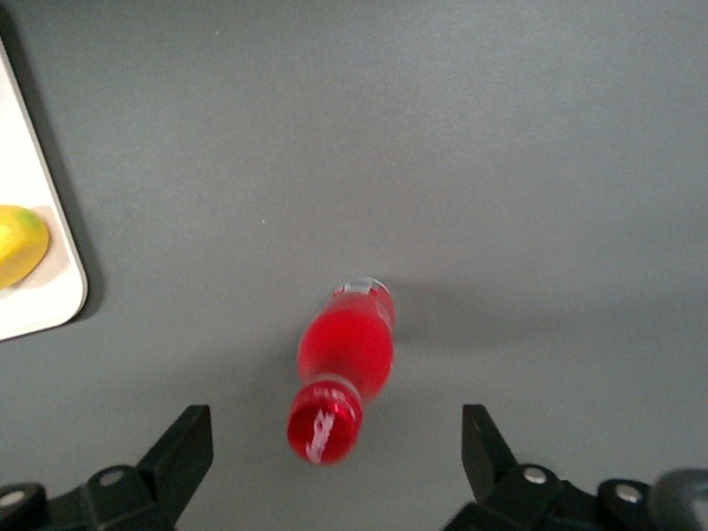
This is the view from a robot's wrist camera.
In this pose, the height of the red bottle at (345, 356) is 0.175 metres.
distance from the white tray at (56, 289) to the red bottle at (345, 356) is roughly 0.269 metres
